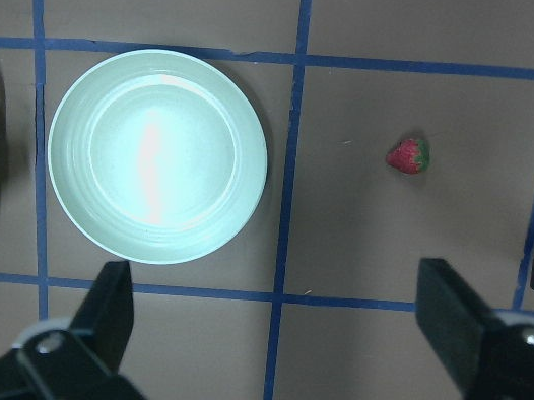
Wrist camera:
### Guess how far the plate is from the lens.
17.6 in

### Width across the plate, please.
7.8 in

